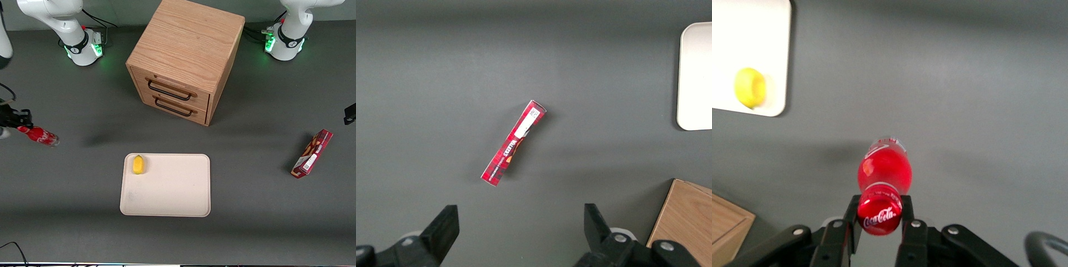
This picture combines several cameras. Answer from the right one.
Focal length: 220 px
Relative to the bottle seen at (885, 169), how far back does the point at (979, 167) sit, in millimetres? Tell me briefly.
Answer:
331 mm, approximately.
Relative to the point at (944, 249), how far back does the point at (872, 90) sit, in millimetres? Tell me briefly.
Answer:
373 mm, approximately.
Is the point at (1046, 158) in excess of 240 mm from the lens?
Answer:
yes
What's the camera's distance to the point at (713, 160), in millimetres? Tell me briefly.
Answer:
Estimated at 492 mm.
depth from camera for the point at (898, 17)
I need it in millimetres. Tell me briefly.
Answer:
Around 446 mm.
Tell me the distance from the viewpoint to the point at (848, 138). I need it in millimetres. Tell me briefly.
Answer:
Depth: 486 mm.
